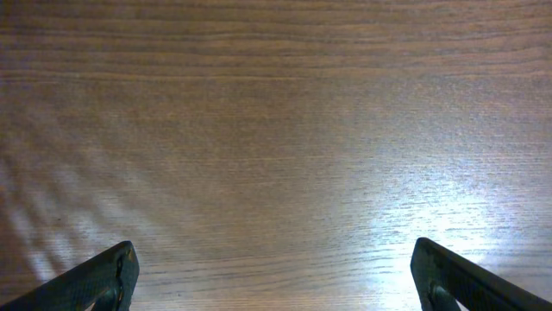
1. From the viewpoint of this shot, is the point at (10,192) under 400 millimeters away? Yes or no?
yes
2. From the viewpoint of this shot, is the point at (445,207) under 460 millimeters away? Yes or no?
yes
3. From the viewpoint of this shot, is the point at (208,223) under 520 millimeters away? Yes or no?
yes
